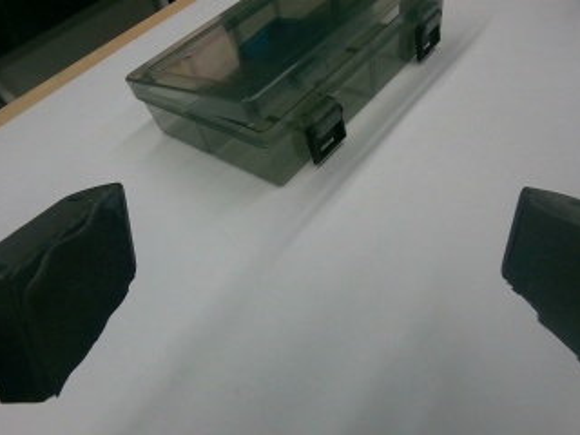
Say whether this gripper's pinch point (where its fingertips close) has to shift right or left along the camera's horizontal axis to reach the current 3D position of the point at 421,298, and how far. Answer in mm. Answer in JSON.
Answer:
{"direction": "right", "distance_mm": 46}

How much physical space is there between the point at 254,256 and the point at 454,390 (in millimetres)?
106

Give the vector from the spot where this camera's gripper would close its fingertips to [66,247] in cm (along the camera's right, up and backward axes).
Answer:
(-5.0, -0.3, 4.1)

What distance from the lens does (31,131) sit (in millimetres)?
351

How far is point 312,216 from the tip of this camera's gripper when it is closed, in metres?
0.098

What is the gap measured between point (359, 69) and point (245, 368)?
0.591 feet

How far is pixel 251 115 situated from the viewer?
192mm

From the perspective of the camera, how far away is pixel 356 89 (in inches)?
9.64

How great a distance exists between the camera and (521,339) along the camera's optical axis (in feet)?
0.478

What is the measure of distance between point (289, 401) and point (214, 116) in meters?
0.149

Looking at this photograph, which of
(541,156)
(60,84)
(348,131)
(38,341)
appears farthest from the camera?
(60,84)

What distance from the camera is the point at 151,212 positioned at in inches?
9.51

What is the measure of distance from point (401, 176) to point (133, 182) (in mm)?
175

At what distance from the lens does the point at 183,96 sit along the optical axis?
0.229m

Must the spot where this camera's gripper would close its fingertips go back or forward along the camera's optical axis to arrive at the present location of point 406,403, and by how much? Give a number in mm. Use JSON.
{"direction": "forward", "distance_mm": 29}

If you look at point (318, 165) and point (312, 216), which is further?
point (318, 165)

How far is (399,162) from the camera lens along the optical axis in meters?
0.221

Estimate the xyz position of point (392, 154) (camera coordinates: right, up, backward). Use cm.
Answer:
(5.9, 3.6, -22.6)

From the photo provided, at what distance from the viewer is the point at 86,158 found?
0.301 metres

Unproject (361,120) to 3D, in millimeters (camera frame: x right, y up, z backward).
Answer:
(46, 62, -253)

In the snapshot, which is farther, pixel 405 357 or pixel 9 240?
pixel 405 357

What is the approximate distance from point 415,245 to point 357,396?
7.3 cm

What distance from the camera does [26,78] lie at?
1.486 m

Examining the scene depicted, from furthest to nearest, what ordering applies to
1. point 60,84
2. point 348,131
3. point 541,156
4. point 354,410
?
point 60,84, point 348,131, point 541,156, point 354,410

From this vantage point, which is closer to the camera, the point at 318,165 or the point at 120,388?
the point at 120,388

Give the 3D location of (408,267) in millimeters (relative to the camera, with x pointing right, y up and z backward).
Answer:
(53, -22, -176)

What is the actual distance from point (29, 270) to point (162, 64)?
0.815 feet
